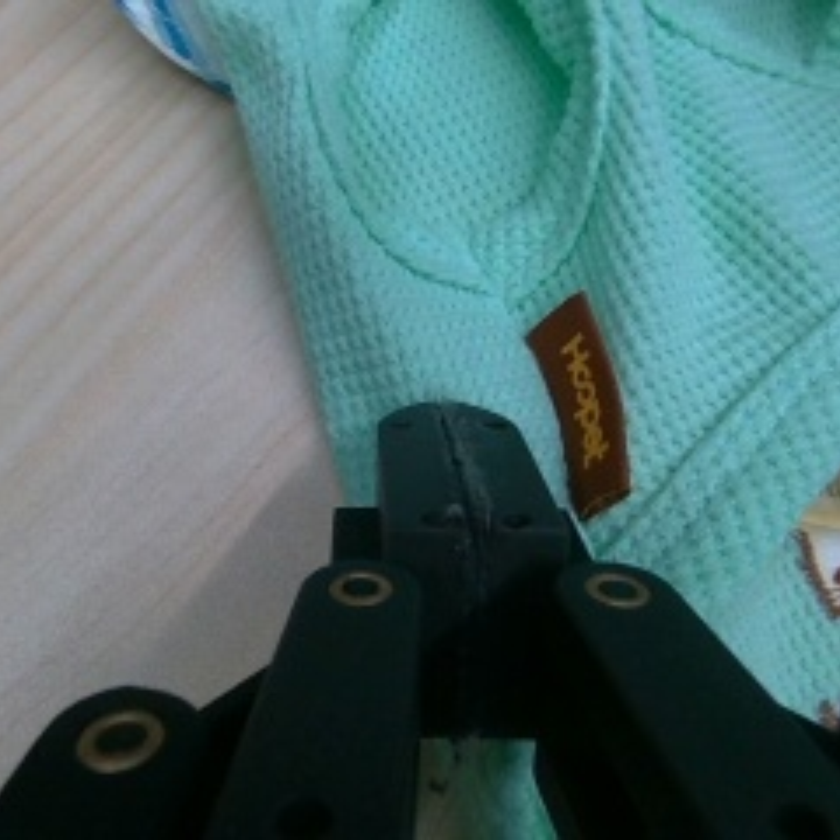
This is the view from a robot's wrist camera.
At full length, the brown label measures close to 2.7 cm.
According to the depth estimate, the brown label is 9.5 cm from the camera.
